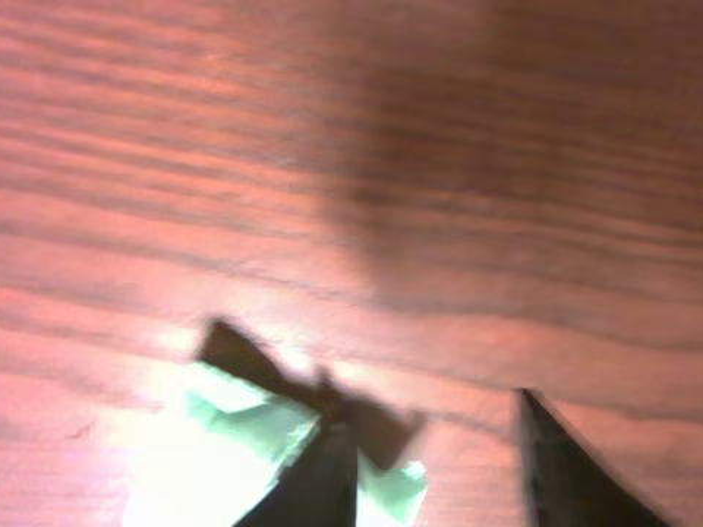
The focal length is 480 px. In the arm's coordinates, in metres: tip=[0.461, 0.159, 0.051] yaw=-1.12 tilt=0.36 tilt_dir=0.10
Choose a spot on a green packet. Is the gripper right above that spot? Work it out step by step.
Green packet: at (237, 432)
Spot straight below the gripper: (401, 354)
Offset right in the image ≈ -0.051 m
Offset up in the image ≈ -0.024 m
Image right, in the arm's axes = (cos(yaw), sin(yaw)) = (cos(-1.12), sin(-1.12)) = (0.436, -0.900)
Image up, in the arm's axes = (-sin(yaw), cos(yaw)) = (0.900, 0.436)
Move = offset right × image right + offset up × image up = -0.051 × (0.436, -0.900) + (-0.024) × (0.900, 0.436) = (-0.044, 0.035) m
New position = tip + move = (0.461, 0.159) + (-0.044, 0.035) = (0.417, 0.194) m
Distance to move = √((-0.044)² + 0.035²) = 0.056 m
Lined up (within 0.02 m)? 0.056 ≥ 0.02, so no
